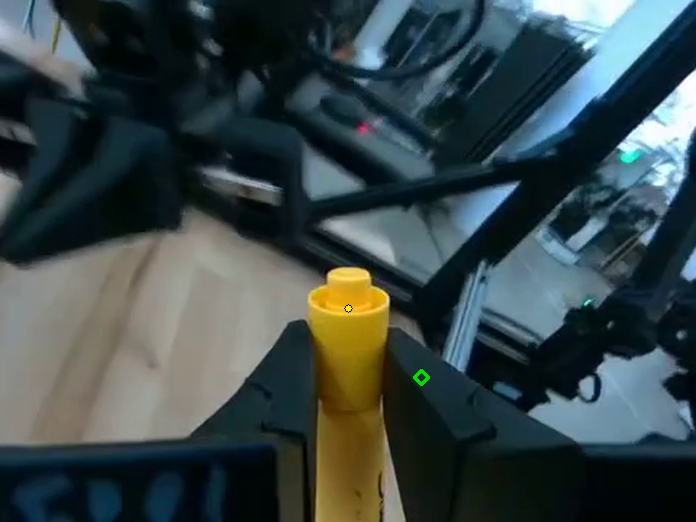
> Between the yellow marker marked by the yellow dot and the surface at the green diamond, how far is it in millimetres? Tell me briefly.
Roughly 25 mm in a straight line.
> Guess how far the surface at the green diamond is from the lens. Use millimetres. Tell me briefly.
Approximately 79 mm.
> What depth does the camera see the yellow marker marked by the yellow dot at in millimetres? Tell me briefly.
99 mm or so.
